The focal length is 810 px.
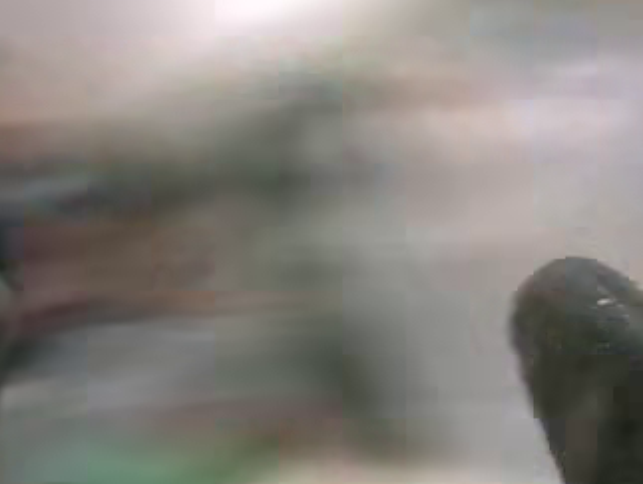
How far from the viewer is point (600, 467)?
86 millimetres

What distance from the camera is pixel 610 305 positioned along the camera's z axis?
8.8cm

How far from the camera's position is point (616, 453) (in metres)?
0.082

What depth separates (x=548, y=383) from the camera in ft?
0.322

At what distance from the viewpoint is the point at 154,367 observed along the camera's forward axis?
79.9 cm

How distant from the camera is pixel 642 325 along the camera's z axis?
0.269ft

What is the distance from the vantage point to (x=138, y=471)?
2.671 ft

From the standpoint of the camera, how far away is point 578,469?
0.091 m
